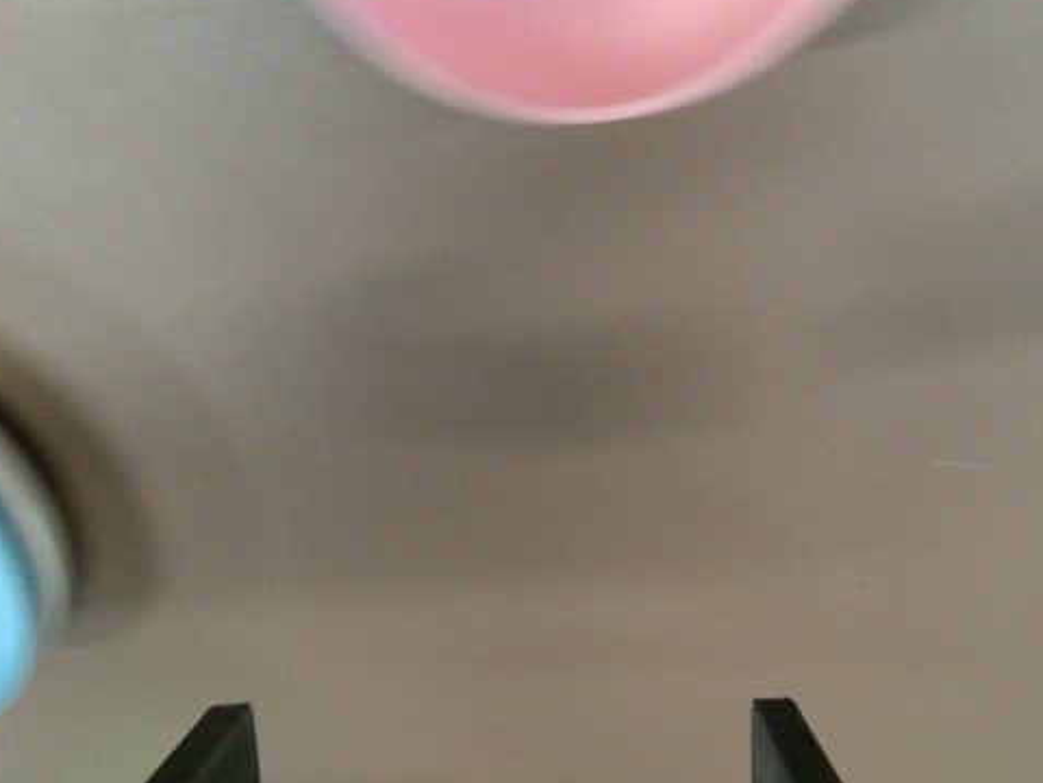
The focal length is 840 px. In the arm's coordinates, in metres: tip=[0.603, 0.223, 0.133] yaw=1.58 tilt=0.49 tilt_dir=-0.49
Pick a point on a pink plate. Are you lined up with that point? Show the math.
Pink plate: at (555, 1)
Going straight down, the gripper lands at: (629, 376)
Offset right in the picture ≈ -0.019 m
Offset up in the picture ≈ 0.113 m
Picture right, in the arm's axes = (cos(yaw), sin(yaw)) = (cos(1.58), sin(1.58)) = (-0.009, 1.000)
Picture up, in the arm's axes = (-sin(yaw), cos(yaw)) = (-1.000, -0.009)
Move = offset right * picture right + offset up * picture up = -0.019 * (-0.009, 1.000) + 0.113 * (-1.000, -0.009) = (-0.113, -0.020) m
Target = tip + move = (0.603, 0.223) + (-0.113, -0.020) = (0.490, 0.203) m
Distance to move = sqrt((-0.113)^2 + (-0.020)^2) = 0.115 m
Lined up (within 0.02 m)? 0.115 >= 0.02, so no
